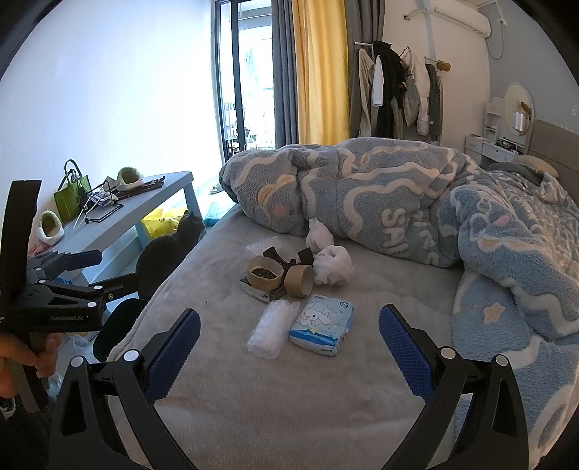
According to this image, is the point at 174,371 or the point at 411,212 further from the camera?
the point at 411,212

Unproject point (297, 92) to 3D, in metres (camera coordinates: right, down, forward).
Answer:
(0.076, -1.301, 1.588)

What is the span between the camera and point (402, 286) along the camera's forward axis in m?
0.311

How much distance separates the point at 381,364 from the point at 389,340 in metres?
0.143

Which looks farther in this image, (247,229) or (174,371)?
(247,229)

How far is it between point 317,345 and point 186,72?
7.058ft

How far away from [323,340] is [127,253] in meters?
1.331

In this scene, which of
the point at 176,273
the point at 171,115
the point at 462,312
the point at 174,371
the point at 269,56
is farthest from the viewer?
the point at 269,56

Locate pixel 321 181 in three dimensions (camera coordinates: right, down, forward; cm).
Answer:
(6.0, -11.3, 39.1)

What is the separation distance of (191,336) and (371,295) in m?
0.262

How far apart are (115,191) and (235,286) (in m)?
0.939

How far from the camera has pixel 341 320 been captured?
0.764ft

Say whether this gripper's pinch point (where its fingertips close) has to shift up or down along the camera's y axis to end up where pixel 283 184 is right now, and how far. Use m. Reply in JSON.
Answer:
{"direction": "up", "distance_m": 0.142}

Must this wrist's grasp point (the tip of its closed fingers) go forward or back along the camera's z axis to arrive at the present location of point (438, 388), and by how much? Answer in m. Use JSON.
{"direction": "back", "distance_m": 0.083}

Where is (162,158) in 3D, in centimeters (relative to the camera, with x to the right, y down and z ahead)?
(-92.4, -62.8, 135.3)

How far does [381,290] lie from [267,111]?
2.338 metres

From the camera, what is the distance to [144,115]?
3.454 feet

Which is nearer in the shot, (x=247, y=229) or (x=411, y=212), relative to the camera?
(x=411, y=212)

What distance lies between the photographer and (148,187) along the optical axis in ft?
2.432

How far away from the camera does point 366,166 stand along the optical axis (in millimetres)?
394

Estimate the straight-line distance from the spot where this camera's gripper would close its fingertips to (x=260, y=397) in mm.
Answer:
119

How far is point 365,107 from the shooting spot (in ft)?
4.658

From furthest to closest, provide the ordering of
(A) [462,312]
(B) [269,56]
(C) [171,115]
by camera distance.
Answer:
(B) [269,56] > (C) [171,115] > (A) [462,312]

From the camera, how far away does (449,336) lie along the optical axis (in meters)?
0.213

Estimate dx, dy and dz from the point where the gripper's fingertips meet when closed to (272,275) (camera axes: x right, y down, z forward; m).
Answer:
(-0.024, 0.008, 0.183)

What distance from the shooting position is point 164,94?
1.174m

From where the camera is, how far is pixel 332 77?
1506 mm
